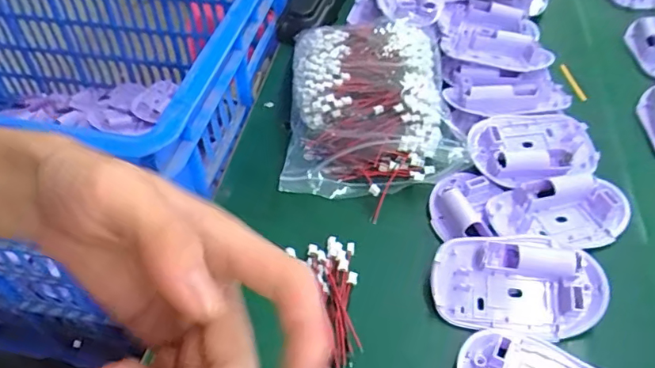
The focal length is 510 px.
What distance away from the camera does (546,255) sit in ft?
0.982

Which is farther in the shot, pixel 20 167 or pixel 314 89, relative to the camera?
pixel 314 89

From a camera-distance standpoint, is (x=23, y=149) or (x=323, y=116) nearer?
(x=23, y=149)

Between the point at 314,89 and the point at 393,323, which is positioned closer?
the point at 393,323

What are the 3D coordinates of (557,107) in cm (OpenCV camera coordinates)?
(17.7, -5.9, 39.4)

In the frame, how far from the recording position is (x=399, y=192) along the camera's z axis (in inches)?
14.53

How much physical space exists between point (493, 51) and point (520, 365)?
0.278 m

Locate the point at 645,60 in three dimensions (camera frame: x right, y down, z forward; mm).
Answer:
(286, -111, 463)

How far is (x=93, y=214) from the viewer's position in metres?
0.179

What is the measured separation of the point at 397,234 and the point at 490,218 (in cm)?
6.3

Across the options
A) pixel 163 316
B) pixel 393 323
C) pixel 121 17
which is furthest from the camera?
pixel 121 17

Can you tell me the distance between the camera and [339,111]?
0.399 meters

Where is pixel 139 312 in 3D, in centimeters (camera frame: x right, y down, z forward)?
(-8.4, 5.8, 22.8)

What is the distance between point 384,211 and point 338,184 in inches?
1.56

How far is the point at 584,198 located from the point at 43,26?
0.819 meters

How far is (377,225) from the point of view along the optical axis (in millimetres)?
360

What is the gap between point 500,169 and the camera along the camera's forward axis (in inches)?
14.04

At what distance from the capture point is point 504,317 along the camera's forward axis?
11.90 inches

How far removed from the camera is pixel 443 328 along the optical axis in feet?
1.013

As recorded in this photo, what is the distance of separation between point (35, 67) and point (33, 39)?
0.184 feet

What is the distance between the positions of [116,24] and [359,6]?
0.451m

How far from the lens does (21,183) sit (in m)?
0.227

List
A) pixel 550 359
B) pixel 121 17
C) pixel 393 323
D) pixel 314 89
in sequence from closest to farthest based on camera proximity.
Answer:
pixel 550 359
pixel 393 323
pixel 314 89
pixel 121 17
